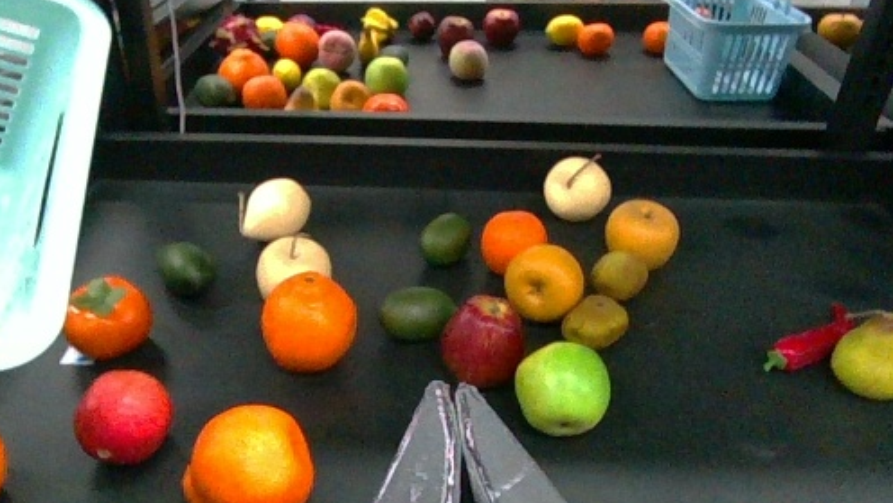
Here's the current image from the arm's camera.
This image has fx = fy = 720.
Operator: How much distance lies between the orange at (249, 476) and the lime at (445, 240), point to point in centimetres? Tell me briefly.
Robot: They're about 43.2 cm apart.
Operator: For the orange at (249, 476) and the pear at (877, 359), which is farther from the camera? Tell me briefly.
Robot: The pear is further away.
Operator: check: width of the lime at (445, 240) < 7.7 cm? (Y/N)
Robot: Y
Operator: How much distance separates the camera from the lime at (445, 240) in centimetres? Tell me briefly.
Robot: Estimated at 89.0 cm.
